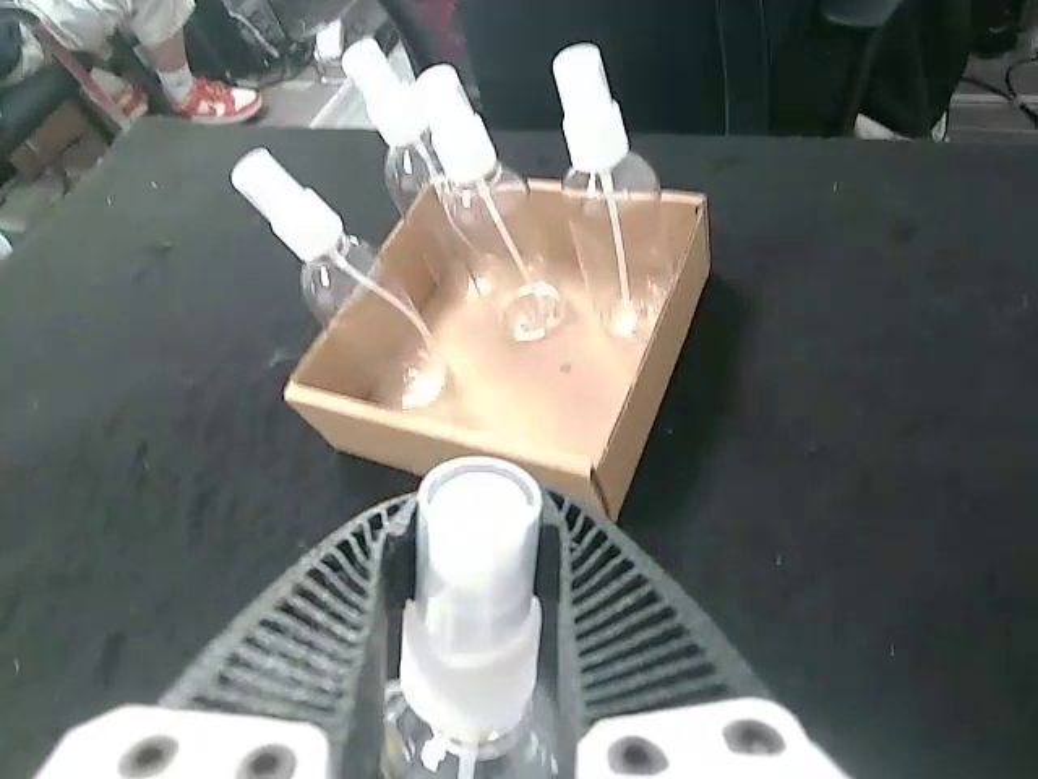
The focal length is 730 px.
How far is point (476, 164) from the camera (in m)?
0.28
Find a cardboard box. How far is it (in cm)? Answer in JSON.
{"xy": [563, 404], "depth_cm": 32.7}
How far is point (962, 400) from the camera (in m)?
0.29
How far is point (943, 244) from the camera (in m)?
0.33
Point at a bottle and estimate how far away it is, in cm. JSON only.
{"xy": [341, 271], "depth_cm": 29.3}
